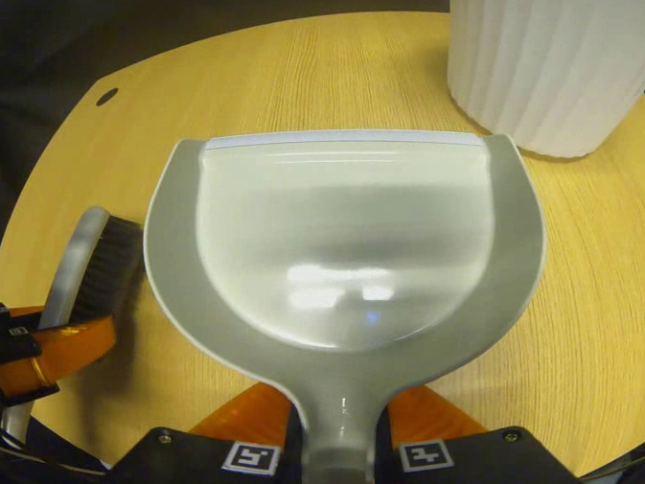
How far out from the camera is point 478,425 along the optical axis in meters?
0.076

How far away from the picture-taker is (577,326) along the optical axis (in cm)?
13.3

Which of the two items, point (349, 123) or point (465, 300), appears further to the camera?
point (349, 123)

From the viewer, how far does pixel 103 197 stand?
229mm

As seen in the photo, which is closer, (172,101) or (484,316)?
(484,316)

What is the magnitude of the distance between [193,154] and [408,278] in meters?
0.145

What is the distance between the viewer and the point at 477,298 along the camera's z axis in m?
0.134

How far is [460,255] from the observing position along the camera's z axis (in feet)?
0.484

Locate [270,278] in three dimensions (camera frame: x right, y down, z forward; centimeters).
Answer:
(-2.6, 2.1, 15.4)

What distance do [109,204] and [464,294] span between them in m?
0.281

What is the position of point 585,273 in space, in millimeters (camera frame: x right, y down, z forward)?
(169, 25, 144)

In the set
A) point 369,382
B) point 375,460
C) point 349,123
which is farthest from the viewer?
point 349,123

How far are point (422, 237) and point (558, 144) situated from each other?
0.444ft

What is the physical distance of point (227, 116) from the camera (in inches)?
9.41

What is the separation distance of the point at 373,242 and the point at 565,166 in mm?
177

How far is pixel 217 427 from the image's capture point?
82mm

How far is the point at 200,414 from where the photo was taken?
147 millimetres

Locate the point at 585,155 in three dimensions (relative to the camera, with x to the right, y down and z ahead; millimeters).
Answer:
(218, -80, 176)

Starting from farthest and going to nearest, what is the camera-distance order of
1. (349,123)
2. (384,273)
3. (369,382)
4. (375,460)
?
(349,123) > (384,273) > (369,382) > (375,460)

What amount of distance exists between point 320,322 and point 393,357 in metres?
0.041

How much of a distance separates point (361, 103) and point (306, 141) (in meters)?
0.093

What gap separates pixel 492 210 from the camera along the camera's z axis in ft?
0.493
